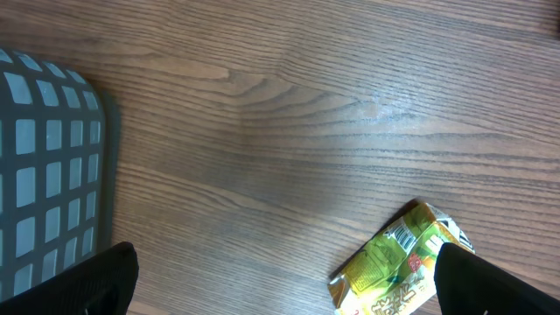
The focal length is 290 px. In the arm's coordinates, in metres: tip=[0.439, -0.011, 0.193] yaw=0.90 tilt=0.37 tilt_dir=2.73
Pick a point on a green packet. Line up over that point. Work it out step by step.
Green packet: pixel (381, 285)
Spot straight below the gripper: (299, 171)
Gap right in the image ≈ 0.077 m
Gap up in the image ≈ -0.097 m
Image right, in the arm's axes = (cos(yaw), sin(yaw)) = (cos(0.90), sin(0.90)) = (0.622, 0.783)
Image up, in the arm's axes = (-sin(yaw), cos(yaw)) = (-0.783, 0.622)
Move = gap right * image right + gap up * image up = 0.077 * (0.622, 0.783) + (-0.097) * (-0.783, 0.622) = (0.124, 0.000) m
Goal = tip + move = (0.439, -0.011) + (0.124, 0.000) = (0.563, -0.011) m
Distance to move = sqrt(0.124^2 + 0.000^2) = 0.124 m
Lined up before the move (within 0.02 m)? 0.124 >= 0.02, so no
